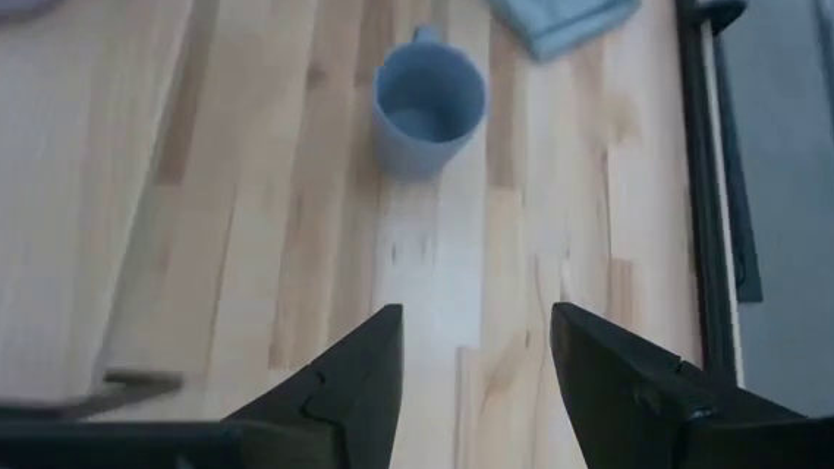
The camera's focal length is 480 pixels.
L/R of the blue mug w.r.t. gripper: left
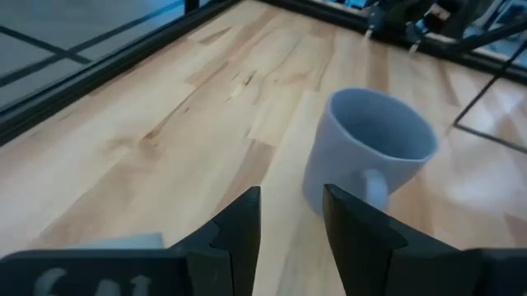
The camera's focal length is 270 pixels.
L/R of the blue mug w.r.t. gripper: right
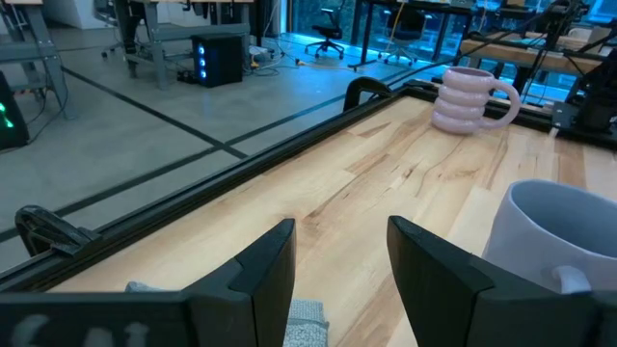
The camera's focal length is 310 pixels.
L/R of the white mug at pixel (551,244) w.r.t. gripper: right
